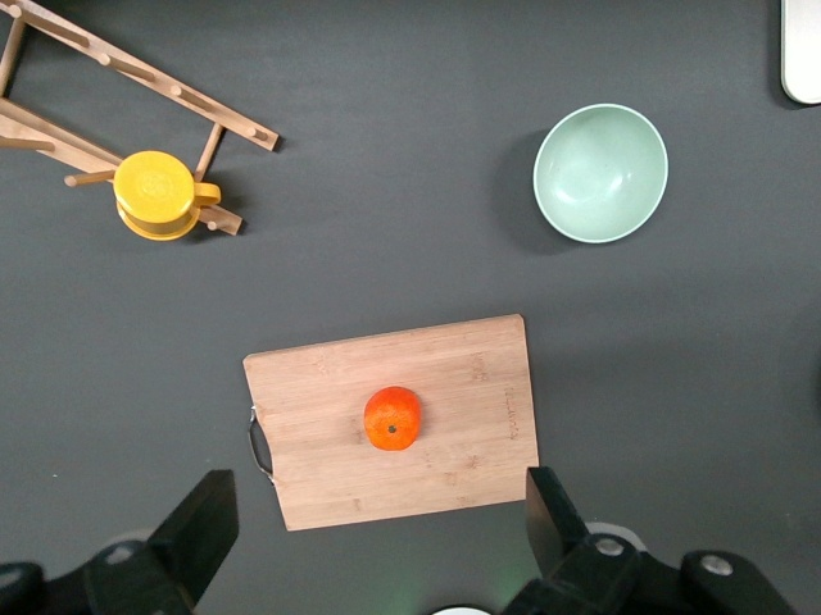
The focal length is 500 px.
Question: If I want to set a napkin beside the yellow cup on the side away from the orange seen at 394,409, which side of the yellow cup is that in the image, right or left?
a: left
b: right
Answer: a

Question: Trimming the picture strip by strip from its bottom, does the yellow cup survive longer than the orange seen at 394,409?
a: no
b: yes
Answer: b

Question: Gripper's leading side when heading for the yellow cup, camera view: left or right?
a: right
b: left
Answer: b

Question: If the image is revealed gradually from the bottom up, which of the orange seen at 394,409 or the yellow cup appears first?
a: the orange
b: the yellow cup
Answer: a

